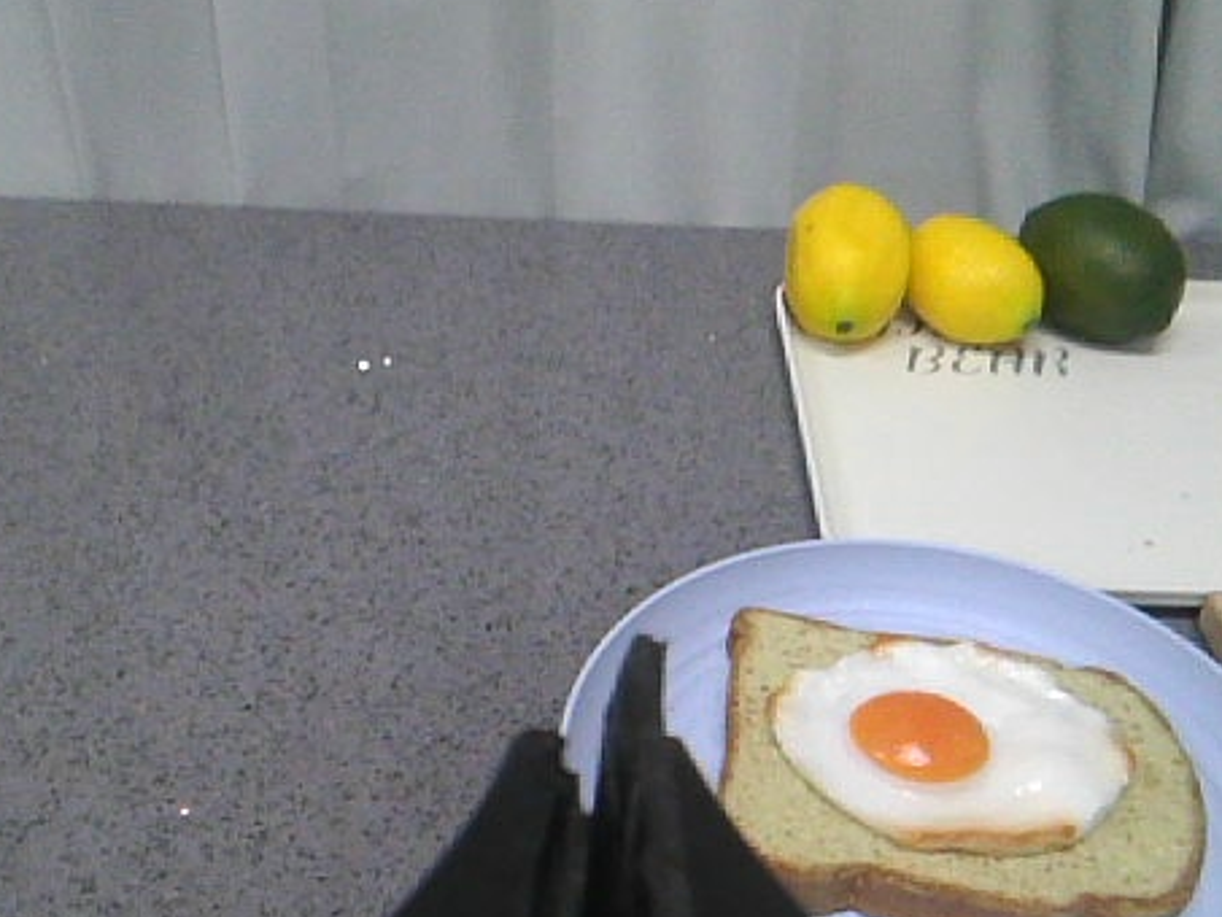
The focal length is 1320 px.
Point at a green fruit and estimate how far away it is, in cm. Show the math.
Location: (1110, 262)
Edge pixels: (1087, 192), (1128, 340)
Size in the image = sqrt((1128 - 1087)^2 + (340 - 192)^2) = 154 px
Actual size ≈ 7.6 cm
Depth = focal length * actual size / size in the image = 1320 * 7.6 / 154 = 65.1 cm
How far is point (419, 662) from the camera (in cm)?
47.2
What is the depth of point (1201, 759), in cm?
42.7
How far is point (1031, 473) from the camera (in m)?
0.574
